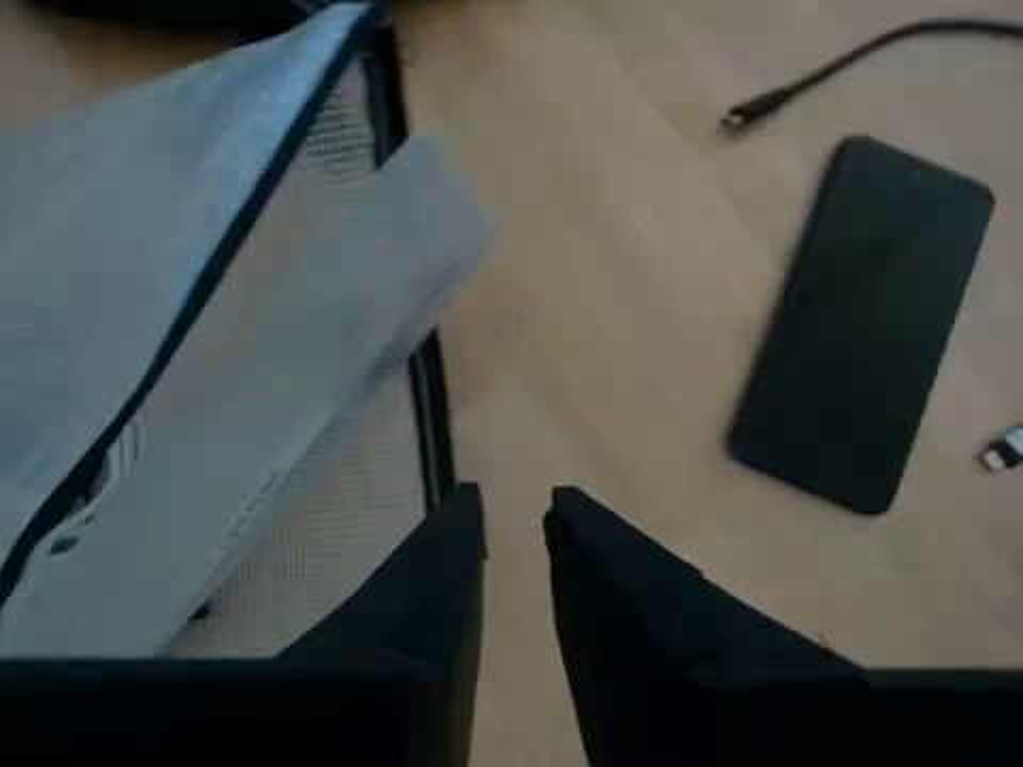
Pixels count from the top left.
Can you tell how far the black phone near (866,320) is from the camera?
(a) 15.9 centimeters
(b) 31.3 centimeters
b
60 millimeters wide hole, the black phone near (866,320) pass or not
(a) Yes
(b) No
b
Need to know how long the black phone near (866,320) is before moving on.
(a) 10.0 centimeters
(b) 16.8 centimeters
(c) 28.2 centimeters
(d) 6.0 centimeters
b
